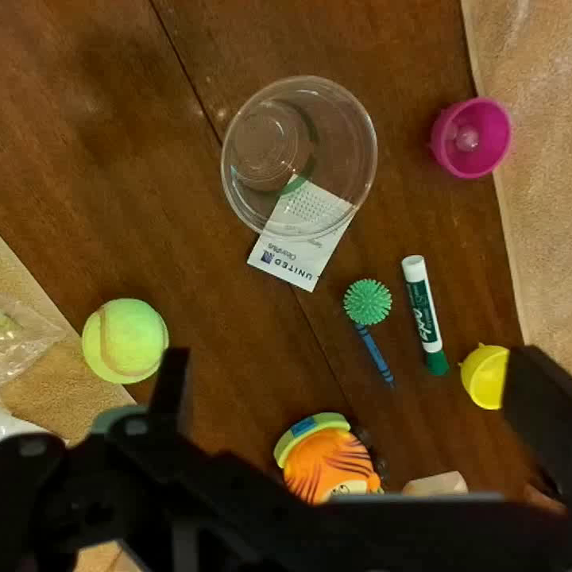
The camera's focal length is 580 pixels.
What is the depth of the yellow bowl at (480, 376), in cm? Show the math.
Real size: about 5.8 cm
Opposite edges: (477, 406), (486, 344)
Apparent size = sqrt((486 - 477)^2 + (406 - 344)^2) = 63 px
Depth = focal length * real size / apparent size = 580 * 5.8 / 63 = 53.4 cm
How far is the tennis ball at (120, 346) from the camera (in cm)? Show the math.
Real size: about 6.3 cm
Opposite edges: (106, 380), (141, 300)
Apparent size = sqrt((141 - 106)^2 + (380 - 300)^2) = 87 px
Depth = focal length * real size / apparent size = 580 * 6.3 / 87 = 42.0 cm
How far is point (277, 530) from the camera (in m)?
0.08
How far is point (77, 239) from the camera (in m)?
0.44
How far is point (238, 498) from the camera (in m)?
0.09
